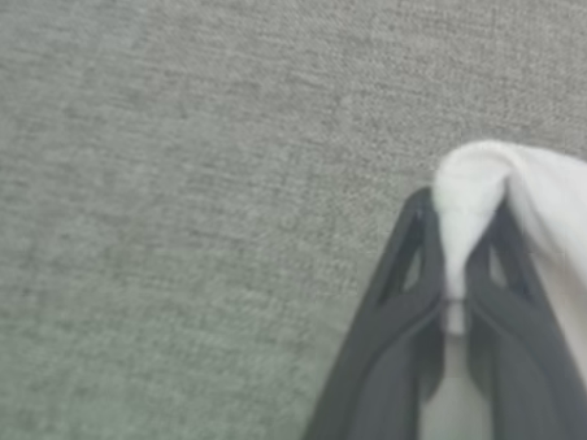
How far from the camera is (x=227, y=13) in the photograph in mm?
130

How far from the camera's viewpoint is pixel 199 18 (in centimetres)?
13.0

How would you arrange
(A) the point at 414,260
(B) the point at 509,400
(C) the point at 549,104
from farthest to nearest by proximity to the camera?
(C) the point at 549,104, (A) the point at 414,260, (B) the point at 509,400

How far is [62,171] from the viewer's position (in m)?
0.117

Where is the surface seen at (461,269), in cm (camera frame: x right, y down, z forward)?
(2.1, 0.7, 8.1)

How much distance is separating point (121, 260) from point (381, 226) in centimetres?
4.0

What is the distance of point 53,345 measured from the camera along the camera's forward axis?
0.347ft

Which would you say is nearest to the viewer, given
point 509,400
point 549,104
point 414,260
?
point 509,400

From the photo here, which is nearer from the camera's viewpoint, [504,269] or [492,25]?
[504,269]

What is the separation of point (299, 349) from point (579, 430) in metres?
0.049

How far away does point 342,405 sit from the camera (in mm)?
67

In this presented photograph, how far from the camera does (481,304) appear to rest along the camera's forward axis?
7.5cm

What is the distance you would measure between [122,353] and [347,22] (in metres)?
0.072

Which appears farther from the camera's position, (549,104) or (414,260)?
(549,104)

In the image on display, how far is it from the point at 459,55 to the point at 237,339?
2.67 inches

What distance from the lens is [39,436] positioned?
0.101 metres

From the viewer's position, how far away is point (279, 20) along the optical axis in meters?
0.129

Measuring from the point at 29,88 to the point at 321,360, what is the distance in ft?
0.232

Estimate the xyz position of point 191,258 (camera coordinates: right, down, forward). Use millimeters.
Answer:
(-15, 6, 109)

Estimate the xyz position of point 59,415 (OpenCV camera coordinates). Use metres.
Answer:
(-0.031, 0.027, 0.102)

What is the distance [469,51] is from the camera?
0.404ft

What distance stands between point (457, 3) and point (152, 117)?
65mm
